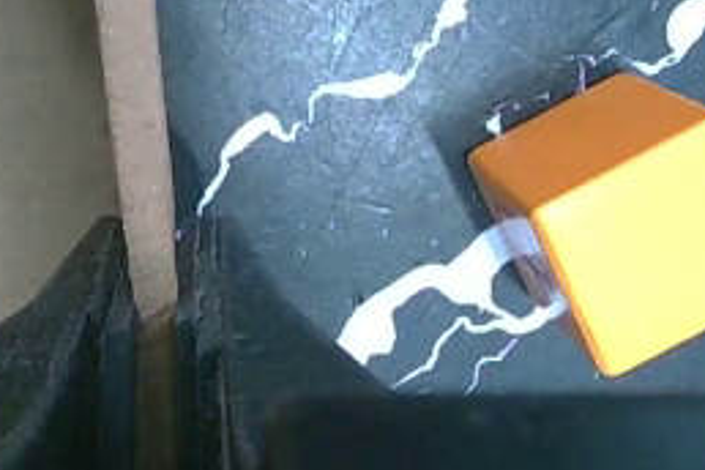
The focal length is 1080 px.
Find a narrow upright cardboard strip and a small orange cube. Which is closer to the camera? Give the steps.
Narrow upright cardboard strip: pixel (135, 86), depth ≈ 11.8 cm
Small orange cube: pixel (627, 217), depth ≈ 14.1 cm
Compare the depths: 11.8 < 14.1
Answer: narrow upright cardboard strip
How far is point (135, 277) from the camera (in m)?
0.120
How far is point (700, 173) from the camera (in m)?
0.140
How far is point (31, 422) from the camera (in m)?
0.076
